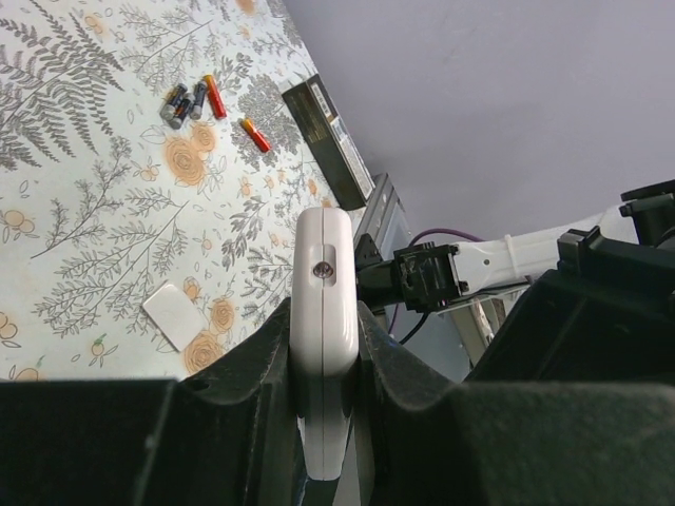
### Of the remote control at 322,254 and the black remote at 329,142, which lies nearer to the camera?
A) the black remote
B) the remote control
B)

### Looking at this photo, would you say the point at 127,198 is nearer to the camera than the point at 258,122?
A) Yes
B) No
A)

### The point at 450,85 from the remote control at 322,254, distance?
A) 652 millimeters
B) 306 millimeters
A)

### Does the floral table at 96,211 lie farther from the camera than the point at 547,198?
A) Yes
B) No
B)

